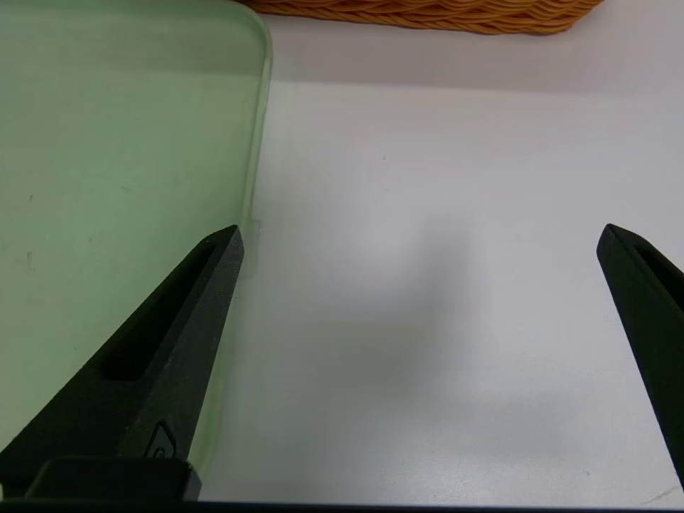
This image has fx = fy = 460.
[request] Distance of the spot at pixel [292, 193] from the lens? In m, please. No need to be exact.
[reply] 0.25 m
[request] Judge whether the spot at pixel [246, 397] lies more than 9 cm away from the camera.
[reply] yep
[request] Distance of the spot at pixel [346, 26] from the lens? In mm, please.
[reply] 278 mm
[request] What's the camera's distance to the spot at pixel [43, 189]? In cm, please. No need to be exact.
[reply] 25 cm
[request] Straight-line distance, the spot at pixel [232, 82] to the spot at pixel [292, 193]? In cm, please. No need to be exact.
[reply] 8 cm
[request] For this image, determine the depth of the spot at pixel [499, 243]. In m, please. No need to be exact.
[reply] 0.23 m
